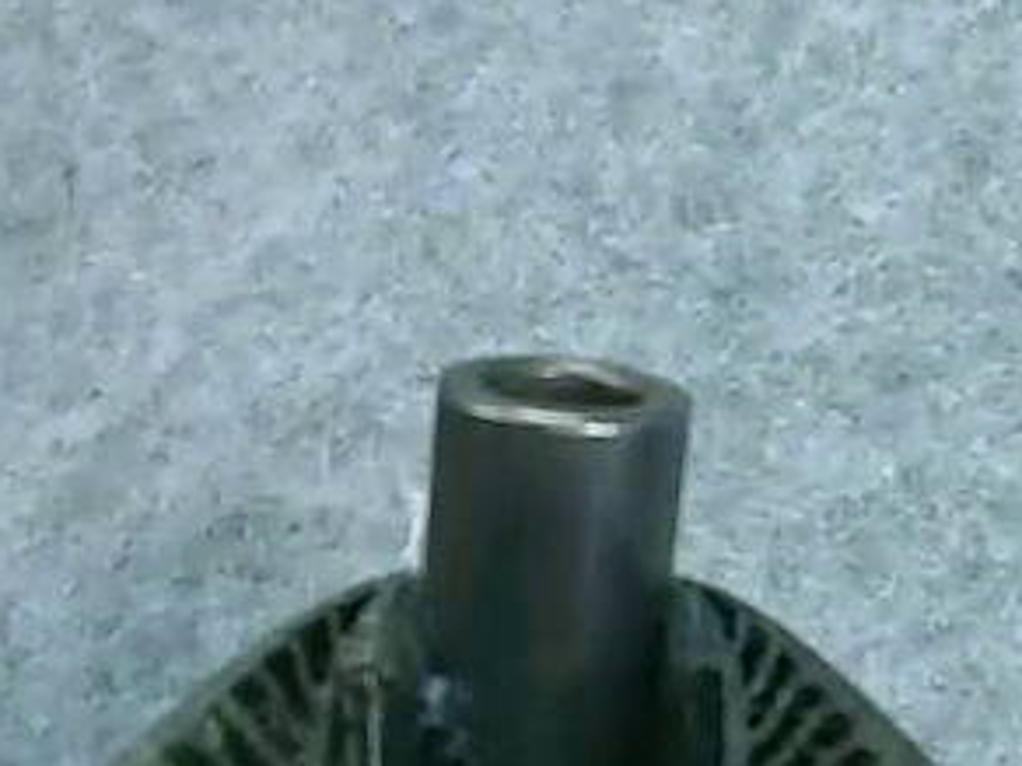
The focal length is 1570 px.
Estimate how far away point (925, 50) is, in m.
0.223
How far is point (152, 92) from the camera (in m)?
0.238
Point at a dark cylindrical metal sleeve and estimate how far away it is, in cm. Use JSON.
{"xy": [558, 470], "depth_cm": 11.5}
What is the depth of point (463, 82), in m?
0.232
